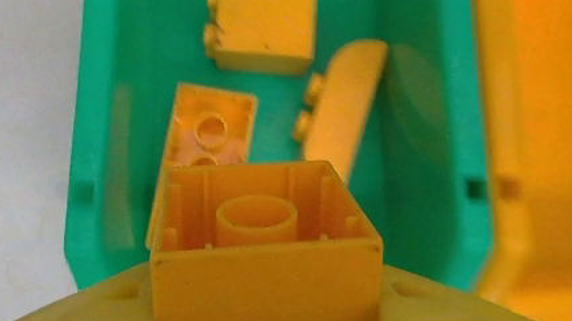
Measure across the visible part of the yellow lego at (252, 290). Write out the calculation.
Physical span ≈ 3.1 cm
Edges: (152, 290), (382, 290)
Span in the image = 382 − 152 = 230 px
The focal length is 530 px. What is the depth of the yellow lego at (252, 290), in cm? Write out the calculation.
Depth = focal length × physical span / span in the image = 530 × 3.1 / 230 = 7.1 cm
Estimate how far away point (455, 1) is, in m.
0.161
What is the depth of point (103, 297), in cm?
7.9
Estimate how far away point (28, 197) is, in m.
0.221
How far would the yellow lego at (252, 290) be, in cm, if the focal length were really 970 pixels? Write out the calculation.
Depth = focal length × physical span / span in the image = 970 × 3.1 / 230 = 13.1 cm
